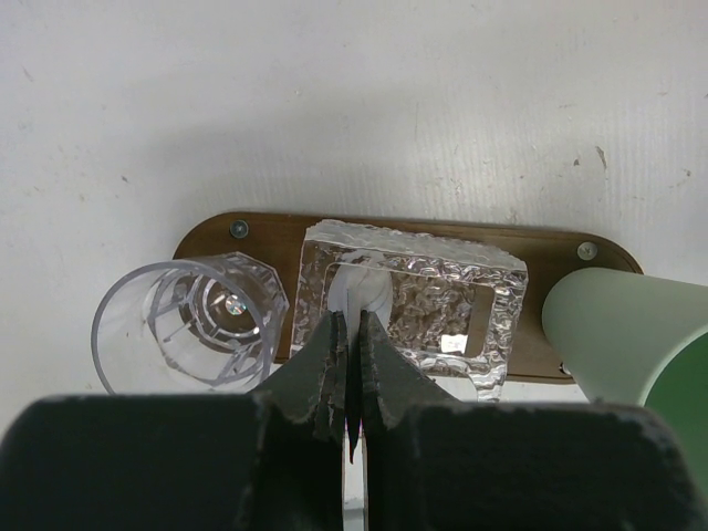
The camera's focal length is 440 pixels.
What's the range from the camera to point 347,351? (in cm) Somewhere near 10.4 cm.
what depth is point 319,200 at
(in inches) Close to 11.6 in.
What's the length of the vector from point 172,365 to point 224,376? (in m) Around 0.029 m.
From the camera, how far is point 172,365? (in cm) I'd say 23.9 cm.
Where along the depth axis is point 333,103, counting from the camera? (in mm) Around 281 mm.
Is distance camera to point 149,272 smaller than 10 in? yes
